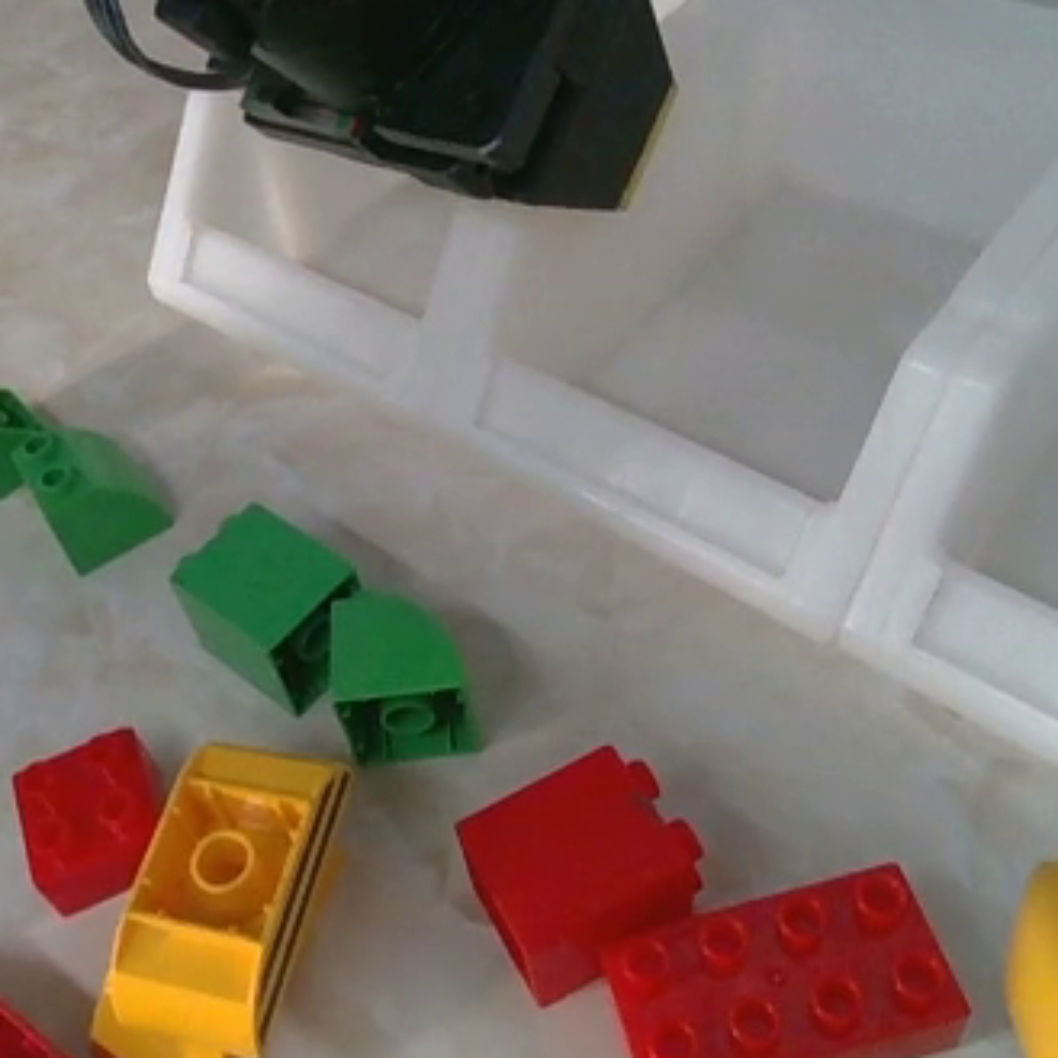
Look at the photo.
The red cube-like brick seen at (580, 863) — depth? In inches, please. 10.0 inches
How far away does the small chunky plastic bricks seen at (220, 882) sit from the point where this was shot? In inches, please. 10.2 inches
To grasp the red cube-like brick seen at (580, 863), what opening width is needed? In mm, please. 42 millimetres
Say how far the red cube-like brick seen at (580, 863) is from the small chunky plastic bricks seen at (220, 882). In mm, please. 74 millimetres
